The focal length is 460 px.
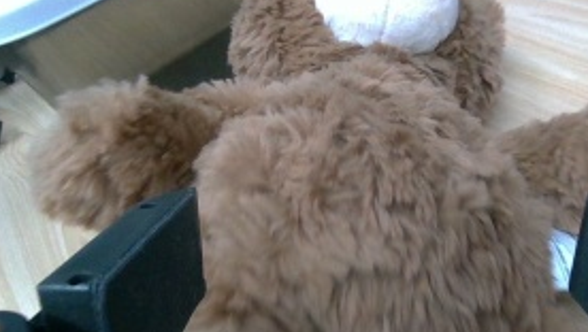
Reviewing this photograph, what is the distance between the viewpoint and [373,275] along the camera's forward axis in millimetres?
120

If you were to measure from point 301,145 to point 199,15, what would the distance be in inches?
9.04

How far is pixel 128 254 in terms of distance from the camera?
7.2 cm

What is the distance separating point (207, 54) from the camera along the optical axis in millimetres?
359

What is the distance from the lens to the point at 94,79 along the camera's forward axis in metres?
0.335

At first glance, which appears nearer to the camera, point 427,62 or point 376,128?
point 376,128

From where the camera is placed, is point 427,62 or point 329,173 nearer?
point 329,173

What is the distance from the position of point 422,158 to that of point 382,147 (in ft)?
0.043

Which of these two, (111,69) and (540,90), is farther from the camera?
(111,69)

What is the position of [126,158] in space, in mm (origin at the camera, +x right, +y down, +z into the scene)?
(-63, -3, 183)

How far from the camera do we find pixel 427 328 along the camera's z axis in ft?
0.389

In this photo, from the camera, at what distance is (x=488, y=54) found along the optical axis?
9.76 inches

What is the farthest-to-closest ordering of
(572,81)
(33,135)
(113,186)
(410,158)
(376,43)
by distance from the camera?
(33,135), (572,81), (376,43), (113,186), (410,158)

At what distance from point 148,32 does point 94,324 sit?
0.996 ft

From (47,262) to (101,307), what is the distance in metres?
0.257

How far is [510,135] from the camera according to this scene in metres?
0.210

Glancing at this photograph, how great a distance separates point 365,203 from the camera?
0.432 feet

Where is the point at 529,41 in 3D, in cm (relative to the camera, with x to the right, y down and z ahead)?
(16.1, -8.6, 30.7)

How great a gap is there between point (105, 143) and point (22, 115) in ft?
0.968

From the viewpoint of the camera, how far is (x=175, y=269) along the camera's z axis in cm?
8.5

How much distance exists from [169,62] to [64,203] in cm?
19.5

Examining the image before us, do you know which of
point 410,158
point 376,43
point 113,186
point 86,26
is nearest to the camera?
point 410,158

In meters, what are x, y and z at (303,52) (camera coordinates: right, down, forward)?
(0.006, -0.058, 0.241)
